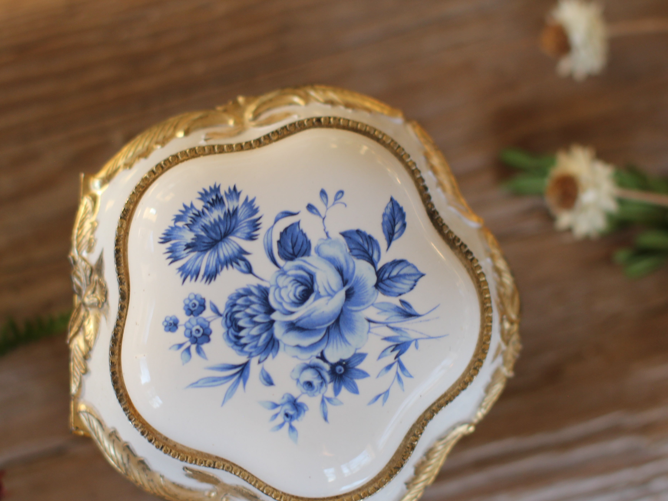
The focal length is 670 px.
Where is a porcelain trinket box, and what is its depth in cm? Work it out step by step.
Pixel: (285, 313)
Opposite edges: (155, 127), (415, 499)
Apparent span = sqrt((415 - 155)^2 + (499 - 127)^2) = 454 px
True span ≈ 10.9 cm
Distance = focal length * true span / apparent span = 670 * 10.9 / 454 = 16.1 cm
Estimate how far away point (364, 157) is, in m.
0.161
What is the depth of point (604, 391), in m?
0.217
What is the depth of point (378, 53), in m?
0.214
